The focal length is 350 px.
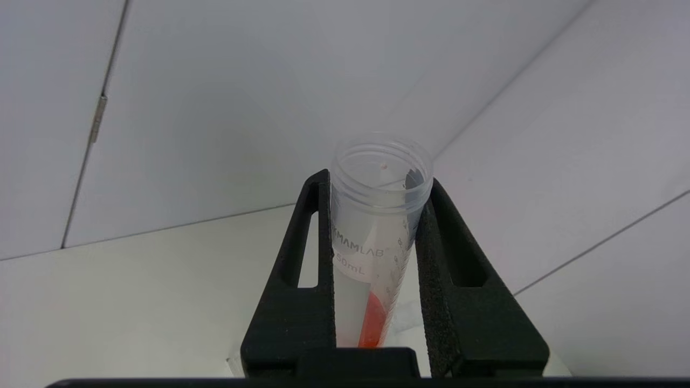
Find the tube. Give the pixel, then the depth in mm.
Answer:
(377, 242), 112 mm

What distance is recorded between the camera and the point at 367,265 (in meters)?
0.12

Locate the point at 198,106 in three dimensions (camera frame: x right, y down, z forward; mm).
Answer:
(-128, -76, 312)

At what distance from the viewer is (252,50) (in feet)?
0.97

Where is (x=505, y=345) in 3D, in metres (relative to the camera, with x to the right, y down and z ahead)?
(0.031, 0.029, 0.066)

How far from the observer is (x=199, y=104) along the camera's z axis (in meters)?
0.31

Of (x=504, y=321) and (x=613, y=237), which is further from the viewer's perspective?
(x=613, y=237)

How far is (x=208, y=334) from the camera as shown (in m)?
0.39

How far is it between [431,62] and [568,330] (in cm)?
68.4

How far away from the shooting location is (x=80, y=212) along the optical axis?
33.0 centimetres

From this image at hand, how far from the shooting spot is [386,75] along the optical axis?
0.46 m

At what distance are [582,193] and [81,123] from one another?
86.3 centimetres

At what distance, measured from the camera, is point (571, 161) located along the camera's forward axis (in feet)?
2.45

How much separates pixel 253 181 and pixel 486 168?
612mm

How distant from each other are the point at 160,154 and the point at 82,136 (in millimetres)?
72

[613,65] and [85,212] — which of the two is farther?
[613,65]

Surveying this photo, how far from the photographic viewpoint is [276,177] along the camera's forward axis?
0.50 m

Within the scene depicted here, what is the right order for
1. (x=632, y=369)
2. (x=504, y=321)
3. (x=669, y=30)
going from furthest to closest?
(x=632, y=369), (x=669, y=30), (x=504, y=321)
